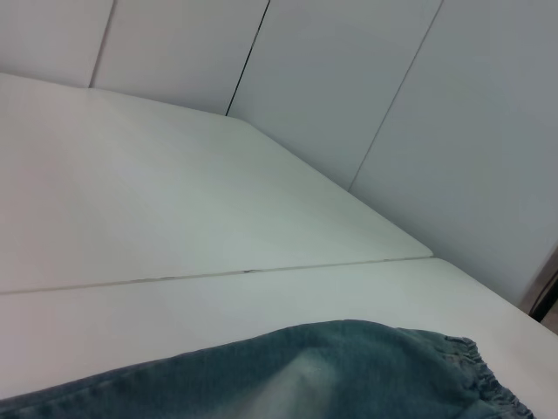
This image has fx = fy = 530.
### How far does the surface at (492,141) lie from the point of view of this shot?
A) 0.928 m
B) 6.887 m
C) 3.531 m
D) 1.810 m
A) 0.928 m

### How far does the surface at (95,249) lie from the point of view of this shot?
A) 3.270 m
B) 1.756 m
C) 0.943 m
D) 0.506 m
D) 0.506 m

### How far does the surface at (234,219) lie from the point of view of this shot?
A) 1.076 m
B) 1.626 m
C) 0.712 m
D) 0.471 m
C) 0.712 m

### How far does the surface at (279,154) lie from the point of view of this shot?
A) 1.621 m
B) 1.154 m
B) 1.154 m

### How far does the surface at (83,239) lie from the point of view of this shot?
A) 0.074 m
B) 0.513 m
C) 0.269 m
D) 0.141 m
B) 0.513 m

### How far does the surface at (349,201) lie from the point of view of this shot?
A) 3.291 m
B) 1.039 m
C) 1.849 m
B) 1.039 m

